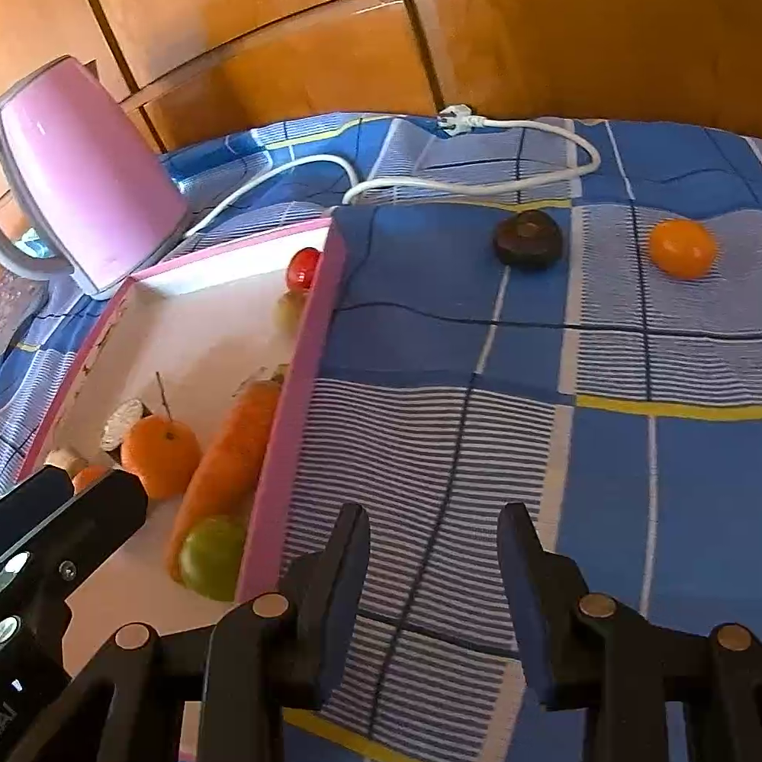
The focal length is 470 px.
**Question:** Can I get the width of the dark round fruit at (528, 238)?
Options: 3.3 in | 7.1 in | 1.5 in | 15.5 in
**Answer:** 1.5 in

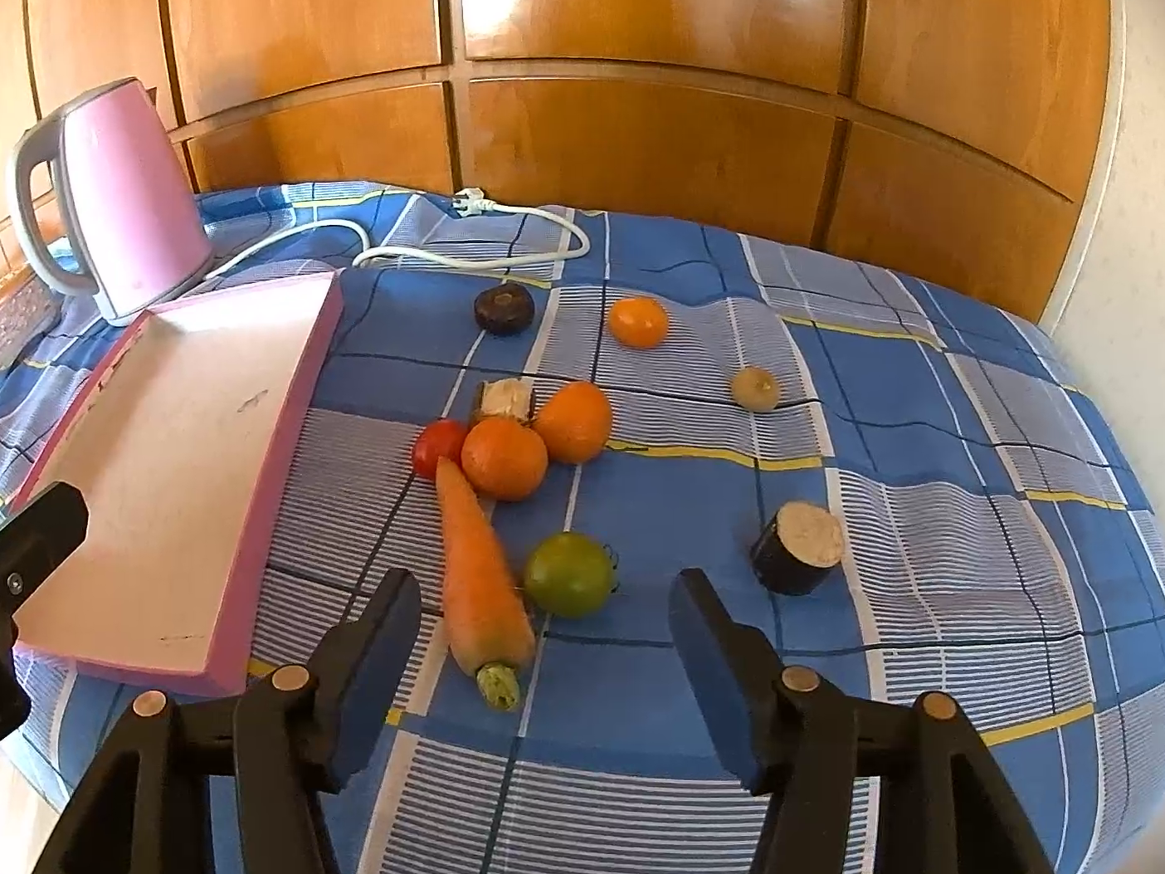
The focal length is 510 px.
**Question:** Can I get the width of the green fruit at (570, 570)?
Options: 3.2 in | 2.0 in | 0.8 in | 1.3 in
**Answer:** 1.3 in

